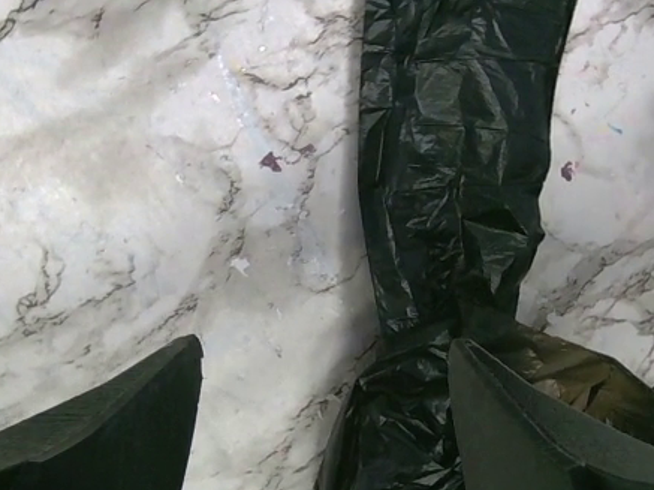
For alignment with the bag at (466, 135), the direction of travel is right.
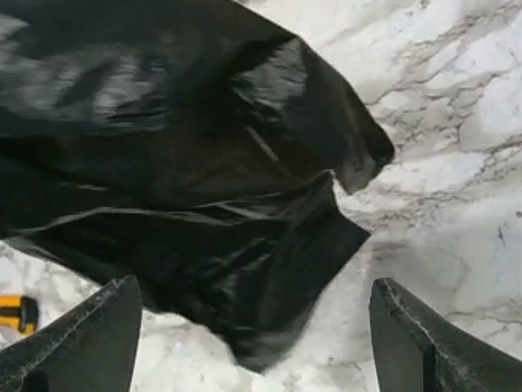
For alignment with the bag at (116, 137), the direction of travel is left.
